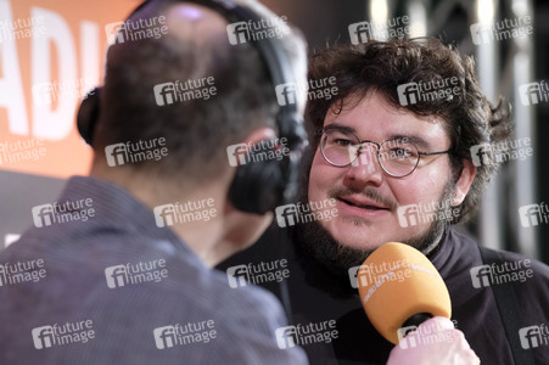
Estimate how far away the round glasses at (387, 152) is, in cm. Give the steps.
Edge pixels: (324, 131), (448, 153)
Real size ≈ 13.8 cm
Size in the image = √((448 − 324)² + (153 − 131)²) = 126 px
Focal length ≈ 2060 px
Distance from the camera = focal length × real size / size in the image = 2060 × 13.8 / 126 = 225.6 cm
